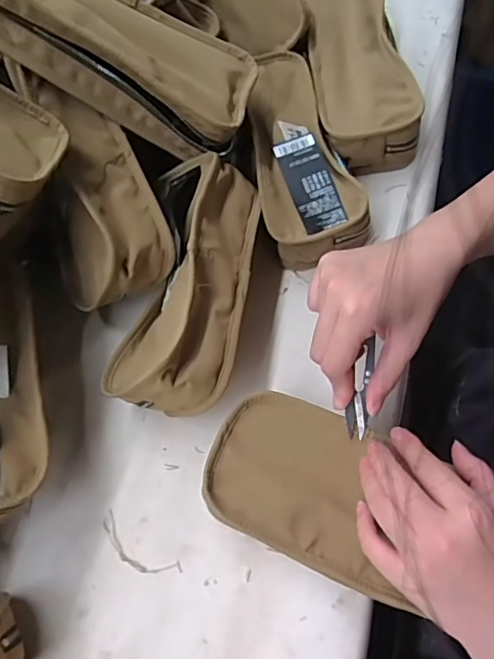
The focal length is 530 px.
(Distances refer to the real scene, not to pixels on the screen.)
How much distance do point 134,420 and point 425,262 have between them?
0.246 meters

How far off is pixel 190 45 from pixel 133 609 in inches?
16.10

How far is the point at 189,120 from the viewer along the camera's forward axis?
393 mm

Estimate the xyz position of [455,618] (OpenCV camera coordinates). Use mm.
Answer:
(116, 159, 276)

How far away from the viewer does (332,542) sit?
0.328m

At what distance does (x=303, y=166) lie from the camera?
16.59 inches

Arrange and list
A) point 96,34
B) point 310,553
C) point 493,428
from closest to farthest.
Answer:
point 310,553, point 96,34, point 493,428

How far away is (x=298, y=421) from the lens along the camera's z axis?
35.0cm

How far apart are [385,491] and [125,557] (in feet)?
0.647

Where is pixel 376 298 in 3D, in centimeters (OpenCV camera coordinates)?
(7.9, -1.8, 30.6)

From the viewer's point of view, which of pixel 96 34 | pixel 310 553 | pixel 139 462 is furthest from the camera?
pixel 139 462

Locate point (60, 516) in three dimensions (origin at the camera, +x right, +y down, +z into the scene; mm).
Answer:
(-130, 135, 401)

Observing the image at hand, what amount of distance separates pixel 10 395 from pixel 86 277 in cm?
9.9

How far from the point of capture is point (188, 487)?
0.396 meters

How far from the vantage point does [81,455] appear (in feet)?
1.371

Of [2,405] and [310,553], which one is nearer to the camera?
[310,553]

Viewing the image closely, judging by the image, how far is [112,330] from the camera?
1.471ft

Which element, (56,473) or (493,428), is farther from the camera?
(493,428)

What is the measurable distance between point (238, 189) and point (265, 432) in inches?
7.23

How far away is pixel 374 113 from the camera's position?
432 mm

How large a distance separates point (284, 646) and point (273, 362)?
19.9 centimetres

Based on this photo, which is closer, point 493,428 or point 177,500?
point 177,500

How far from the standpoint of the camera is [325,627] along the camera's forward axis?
0.348 m
